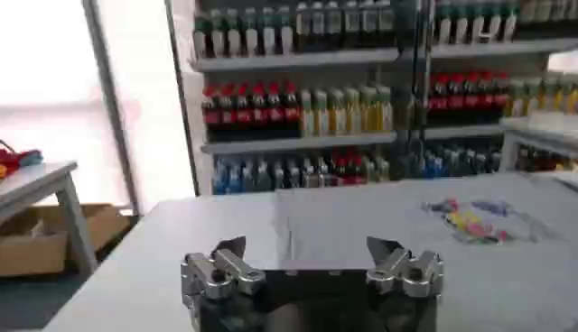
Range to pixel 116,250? Depth: 44 centimetres.
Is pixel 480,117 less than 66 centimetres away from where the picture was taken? no
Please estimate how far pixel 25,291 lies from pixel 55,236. 30 centimetres
